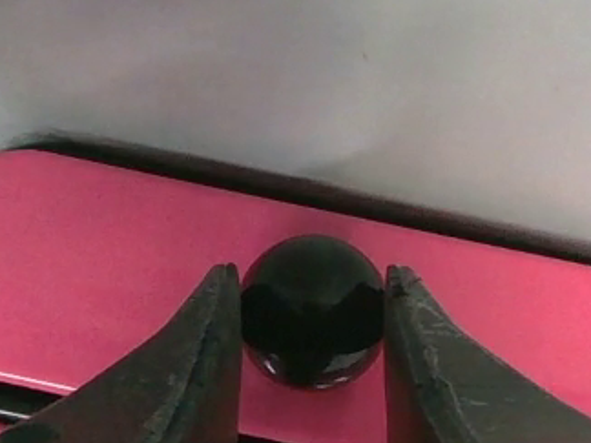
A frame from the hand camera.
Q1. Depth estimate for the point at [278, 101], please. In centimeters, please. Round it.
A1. approximately 15 centimeters

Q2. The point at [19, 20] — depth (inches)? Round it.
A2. approximately 5 inches

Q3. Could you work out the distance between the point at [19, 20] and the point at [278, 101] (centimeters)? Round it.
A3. approximately 5 centimeters

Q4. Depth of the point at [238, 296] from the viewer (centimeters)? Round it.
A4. approximately 13 centimeters

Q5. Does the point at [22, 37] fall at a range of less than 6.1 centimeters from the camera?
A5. no

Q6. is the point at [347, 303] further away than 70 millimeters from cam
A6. yes

